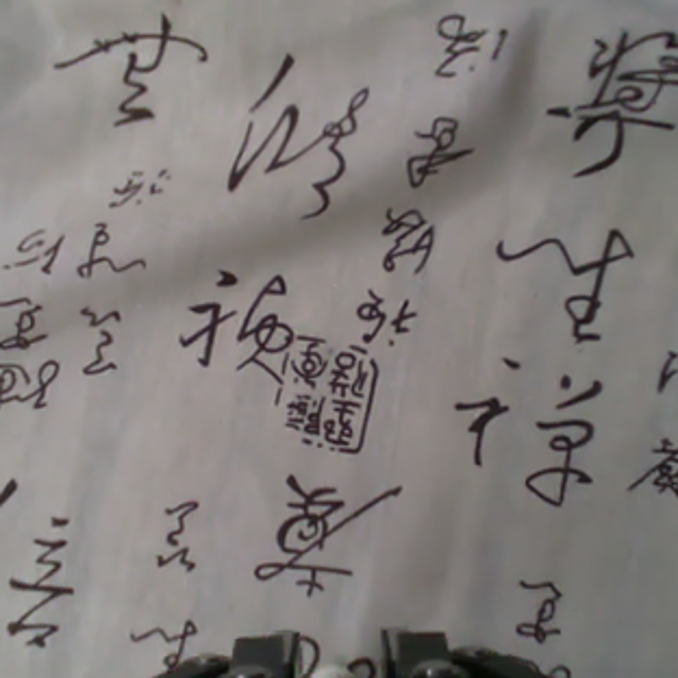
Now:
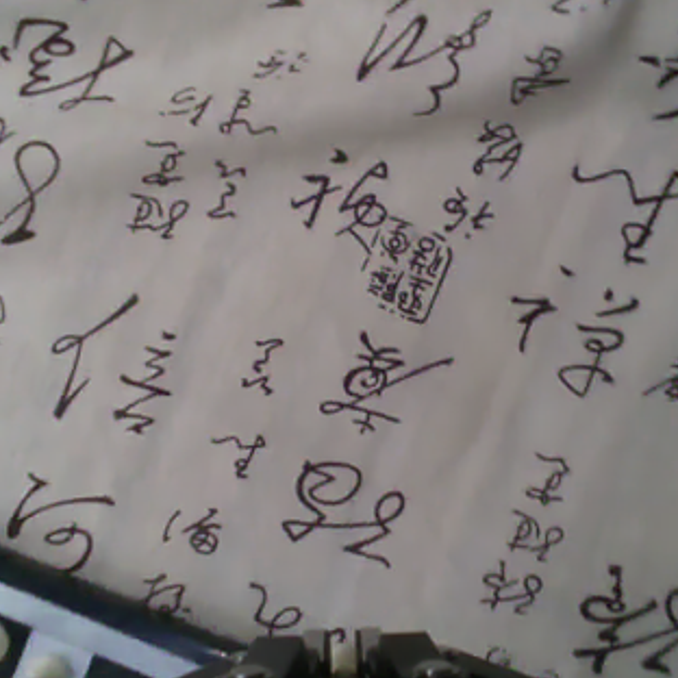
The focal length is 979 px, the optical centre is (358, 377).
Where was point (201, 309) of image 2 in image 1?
[94, 484]
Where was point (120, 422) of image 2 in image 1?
[17, 637]
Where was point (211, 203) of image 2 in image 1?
[86, 358]
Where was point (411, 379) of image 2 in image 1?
[356, 520]
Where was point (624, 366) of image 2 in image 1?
[600, 461]
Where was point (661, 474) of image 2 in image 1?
[669, 581]
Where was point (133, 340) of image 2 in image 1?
[18, 534]
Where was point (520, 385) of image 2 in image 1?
[484, 505]
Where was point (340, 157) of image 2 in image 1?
[227, 279]
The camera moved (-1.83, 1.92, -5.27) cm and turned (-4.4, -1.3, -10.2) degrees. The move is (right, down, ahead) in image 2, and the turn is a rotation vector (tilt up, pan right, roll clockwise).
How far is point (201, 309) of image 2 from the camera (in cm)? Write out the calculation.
Match in image 1: (94, 484)
Lens distortion: small
Without the rotation = (94, 484) rotated by (4.4, 1.3, 10.2) degrees = (111, 362)
Parallax in x = 111 - 201 = -90 px
Pixels from centre = 111 - 358 = -247 px
Depth = (focal length * move right - pixels from centre * move ahead) / parallax = (979 * (-1.83) - (-247) * (-5.27)) / (-90) = (-1791.57 - 1301.69) / (-90) = -3093.26 / (-90) = 34.4 cm
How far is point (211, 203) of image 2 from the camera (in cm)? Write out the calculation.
Match in image 1: (86, 358)
Lens distortion: small
Without the rotation = (86, 358) rotated by (4.4, 1.3, 10.2) degrees = (122, 237)
Parallax in x = 122 - 211 = -89 px
Pixels from centre = 122 - 358 = -236 px
Depth = (focal length * move right - pixels from centre * move ahead) / parallax = (979 * (-1.83) - (-236) * (-5.27)) / (-89) = (-1791.57 - 1243.72) / (-89) = -3035.29 / (-89) = 34.1 cm
